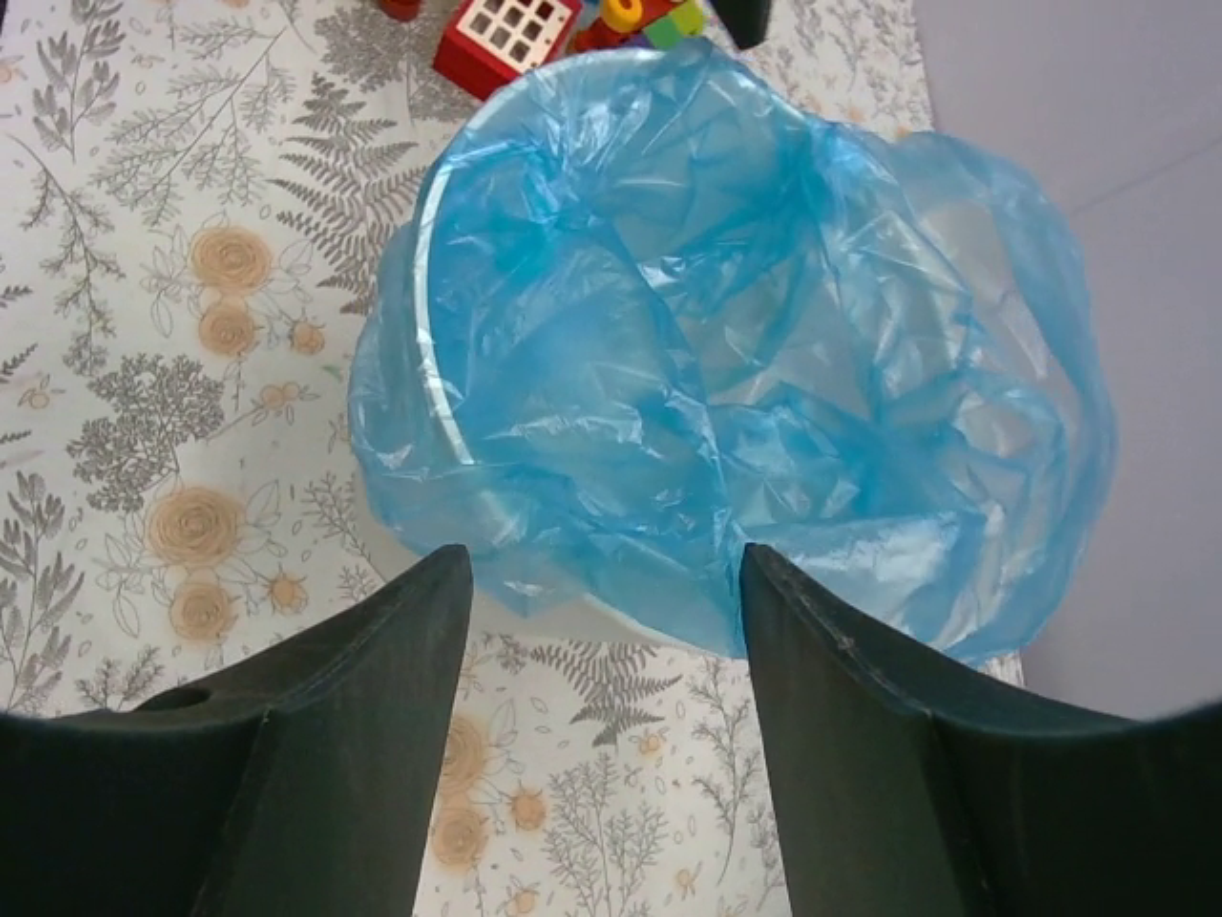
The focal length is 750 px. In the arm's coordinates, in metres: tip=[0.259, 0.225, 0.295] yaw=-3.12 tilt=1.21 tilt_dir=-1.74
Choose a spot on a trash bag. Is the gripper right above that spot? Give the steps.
Trash bag: pixel (812, 352)
Spot straight below the gripper: (563, 577)
Gap right in the image ≈ 0.100 m
Gap up in the image ≈ 0.087 m
Image right, in the arm's axes = (cos(yaw), sin(yaw)) = (cos(-3.12), sin(-3.12)) = (-1.000, -0.022)
Image up, in the arm's axes = (-sin(yaw), cos(yaw)) = (0.022, -1.000)
Move = gap right · image right + gap up · image up = 0.100 · (-1.000, -0.022) + 0.087 · (0.022, -1.000) = (-0.098, -0.089) m
Goal = tip + move = (0.259, 0.225) + (-0.098, -0.089) = (0.161, 0.136) m
Distance to move = √((-0.098)² + (-0.089)²) = 0.132 m
Lined up (within 0.02 m)? 0.132 ≥ 0.02, so no
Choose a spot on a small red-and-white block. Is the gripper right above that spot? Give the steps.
Small red-and-white block: pixel (493, 39)
Spot straight below the gripper: (563, 577)
Gap right in the image ≈ 0.034 m, after correcting for the viewing angle (in raw pixels, the point is left of the landing spot)
Gap up in the image ≈ 0.374 m
Image right, in the arm's axes = (cos(yaw), sin(yaw)) = (cos(-3.12), sin(-3.12)) = (-1.000, -0.022)
Image up, in the arm's axes = (-sin(yaw), cos(yaw)) = (0.022, -1.000)
Move = gap right · image right + gap up · image up = 0.034 · (-1.000, -0.022) + 0.374 · (0.022, -1.000) = (-0.026, -0.375) m
Goal = tip + move = (0.259, 0.225) + (-0.026, -0.375) = (0.233, -0.150) m
Distance to move = √((-0.026)² + (-0.375)²) = 0.376 m
Lined up (within 0.02 m)? 0.376 ≥ 0.02, so no
